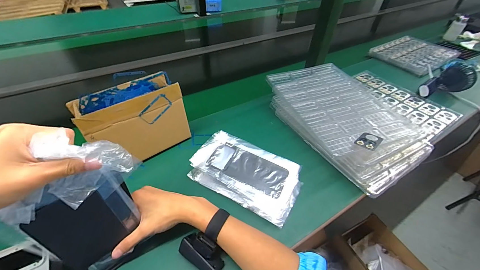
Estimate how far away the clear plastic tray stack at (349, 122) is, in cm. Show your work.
Opposite edges: (268, 75), (394, 184)
Real size ≈ 42.7 cm
Size in the image = √((394 - 268)² + (184 - 75)²) = 167 px
Focal length ≈ 210 px
Distance = focal length × real size / size in the image = 210 × 42.7 / 167 = 53.7 cm
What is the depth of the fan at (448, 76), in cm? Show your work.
Opposite edges: (418, 87), (477, 77)
Real size ≈ 18.4 cm
Size in the image = √((477 - 418)² + (87 - 77)²) = 60 px
Distance = focal length × real size / size in the image = 210 × 18.4 / 60 = 64.4 cm
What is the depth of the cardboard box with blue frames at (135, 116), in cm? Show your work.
Opposite edges: (74, 125), (180, 89)
Real size ≈ 24.4 cm
Size in the image = √((180 - 74)² + (125 - 89)²) = 112 px
Distance = focal length × real size / size in the image = 210 × 24.4 / 112 = 45.8 cm
